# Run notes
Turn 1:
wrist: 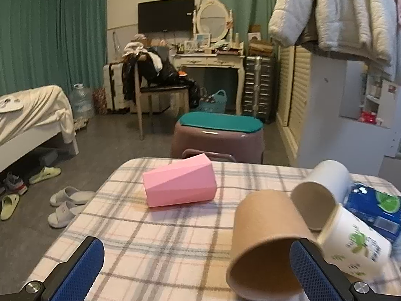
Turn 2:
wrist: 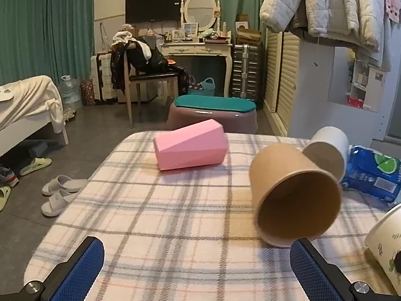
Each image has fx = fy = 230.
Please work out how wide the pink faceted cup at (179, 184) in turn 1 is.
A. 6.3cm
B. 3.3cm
A
